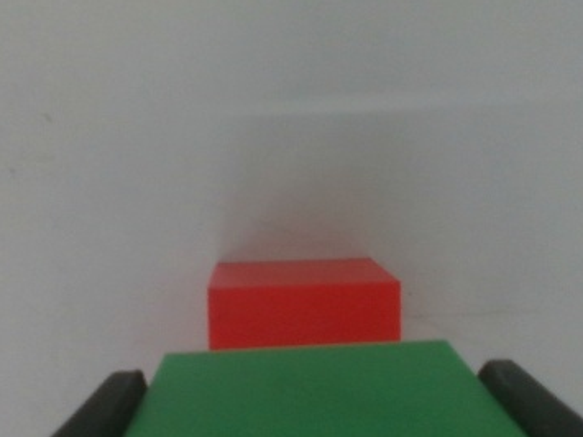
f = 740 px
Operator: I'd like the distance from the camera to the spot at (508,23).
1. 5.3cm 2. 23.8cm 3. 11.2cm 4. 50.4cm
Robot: 2
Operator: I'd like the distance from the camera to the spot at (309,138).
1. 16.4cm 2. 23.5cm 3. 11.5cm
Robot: 2
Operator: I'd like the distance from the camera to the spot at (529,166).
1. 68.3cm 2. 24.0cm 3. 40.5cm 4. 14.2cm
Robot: 2
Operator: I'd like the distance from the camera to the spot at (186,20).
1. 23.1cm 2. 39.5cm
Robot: 1
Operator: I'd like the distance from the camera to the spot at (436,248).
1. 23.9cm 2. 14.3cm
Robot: 1
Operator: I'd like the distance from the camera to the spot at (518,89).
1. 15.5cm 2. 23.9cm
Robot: 2
